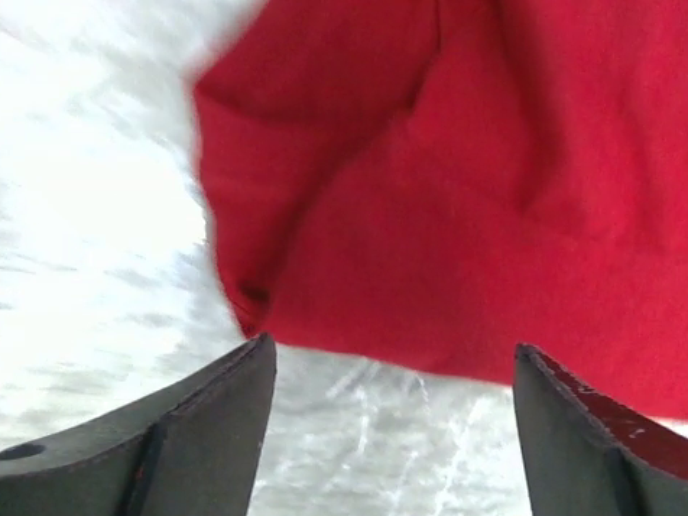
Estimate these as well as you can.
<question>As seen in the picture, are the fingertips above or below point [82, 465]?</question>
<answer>above</answer>
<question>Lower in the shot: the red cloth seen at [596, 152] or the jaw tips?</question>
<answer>the jaw tips</answer>
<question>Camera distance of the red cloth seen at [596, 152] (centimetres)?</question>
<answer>20.9 cm</answer>
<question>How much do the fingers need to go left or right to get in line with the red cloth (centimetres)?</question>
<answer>right 7.2 cm</answer>
